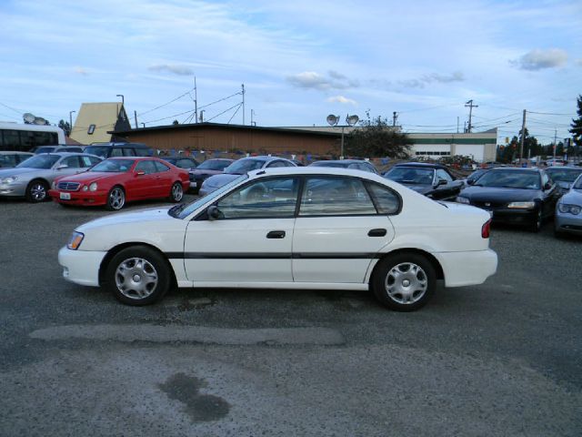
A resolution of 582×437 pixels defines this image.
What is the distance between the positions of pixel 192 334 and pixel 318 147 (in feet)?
120

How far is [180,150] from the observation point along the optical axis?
32.7m

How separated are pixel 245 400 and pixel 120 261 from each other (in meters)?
2.32

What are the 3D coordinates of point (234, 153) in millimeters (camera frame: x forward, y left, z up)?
(30812, 3823, 4374)

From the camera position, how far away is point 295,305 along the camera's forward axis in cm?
501

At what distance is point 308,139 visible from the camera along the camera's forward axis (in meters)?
39.5

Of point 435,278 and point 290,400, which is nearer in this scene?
point 290,400

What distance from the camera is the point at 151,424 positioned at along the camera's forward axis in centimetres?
283

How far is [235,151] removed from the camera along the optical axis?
107 ft

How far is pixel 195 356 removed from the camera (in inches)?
148

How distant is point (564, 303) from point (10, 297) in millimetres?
6280

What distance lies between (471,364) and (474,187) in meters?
8.33

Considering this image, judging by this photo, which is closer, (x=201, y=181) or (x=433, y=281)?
(x=433, y=281)

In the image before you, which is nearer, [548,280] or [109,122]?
[548,280]

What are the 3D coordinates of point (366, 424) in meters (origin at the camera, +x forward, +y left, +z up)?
(2.87, -0.48, -1.29)

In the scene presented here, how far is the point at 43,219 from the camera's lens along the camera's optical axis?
10469mm

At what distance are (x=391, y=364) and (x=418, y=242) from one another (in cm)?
145

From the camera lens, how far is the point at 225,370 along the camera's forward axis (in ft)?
11.6

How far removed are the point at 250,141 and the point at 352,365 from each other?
34930 mm

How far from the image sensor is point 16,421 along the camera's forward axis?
2.82 m

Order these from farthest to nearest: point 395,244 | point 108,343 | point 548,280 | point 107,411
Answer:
point 548,280 → point 395,244 → point 108,343 → point 107,411

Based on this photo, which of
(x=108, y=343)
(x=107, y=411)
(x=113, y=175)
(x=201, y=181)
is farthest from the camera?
(x=201, y=181)

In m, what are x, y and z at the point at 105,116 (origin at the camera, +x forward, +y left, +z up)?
(56.09, 22.77, 12.42)
